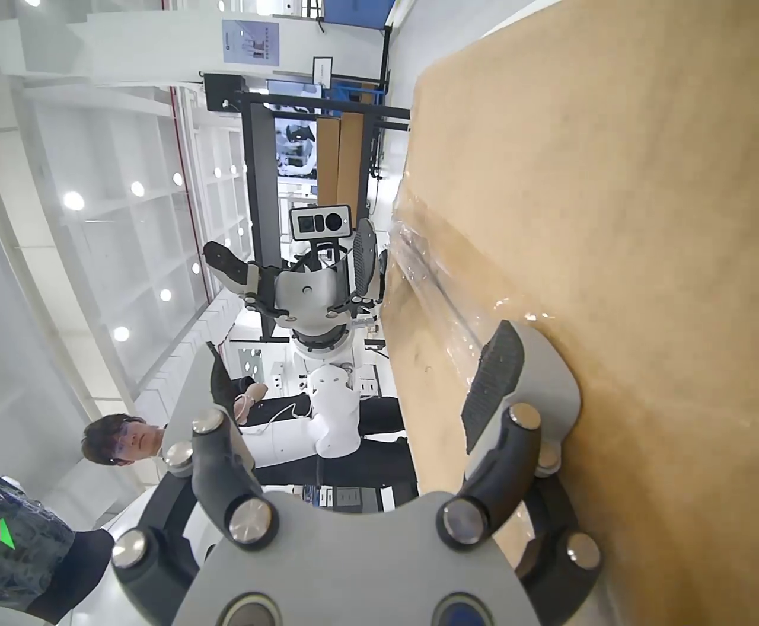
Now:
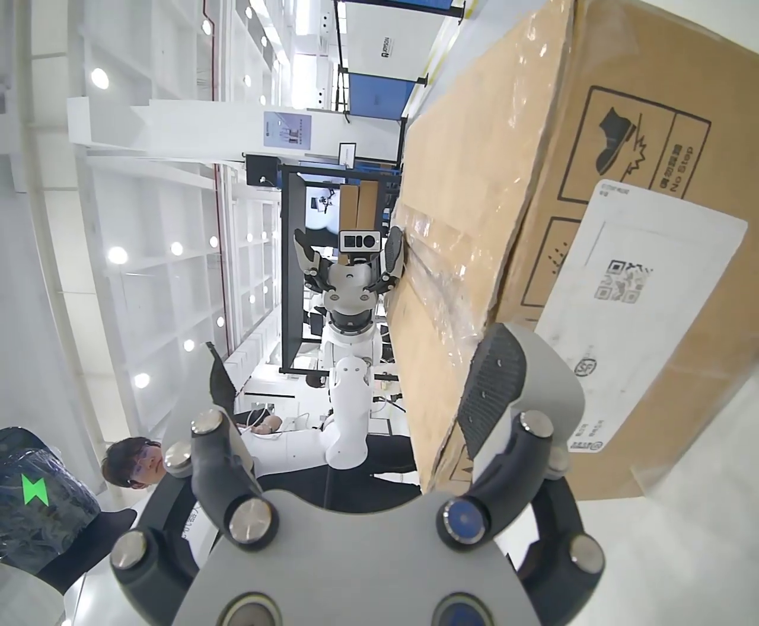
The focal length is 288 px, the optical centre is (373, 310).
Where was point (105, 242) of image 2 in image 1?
[58, 187]
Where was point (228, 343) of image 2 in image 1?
[207, 291]
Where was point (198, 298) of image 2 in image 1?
[170, 244]
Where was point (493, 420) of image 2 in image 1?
on the gripper
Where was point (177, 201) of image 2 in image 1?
[130, 134]
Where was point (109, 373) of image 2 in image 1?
[85, 330]
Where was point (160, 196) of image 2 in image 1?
[111, 129]
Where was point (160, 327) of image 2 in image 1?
[132, 277]
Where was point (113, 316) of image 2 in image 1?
[79, 269]
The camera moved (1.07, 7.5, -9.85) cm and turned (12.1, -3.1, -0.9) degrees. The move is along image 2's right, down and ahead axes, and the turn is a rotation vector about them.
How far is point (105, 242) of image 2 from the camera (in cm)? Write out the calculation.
Same point in image 1: (58, 187)
Lens distortion: too large to triangulate
Depth by eye ≈ 326.8 cm
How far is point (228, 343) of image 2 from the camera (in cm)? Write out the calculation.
Same point in image 1: (207, 291)
Lens distortion: small
With the camera's turn undone = (207, 291) rotated by (-12.1, 3.1, 0.9) degrees = (226, 349)
Disparity in y = 349 - 343 = 6 px, too small to triangulate
Depth by eye ≈ 543.1 cm
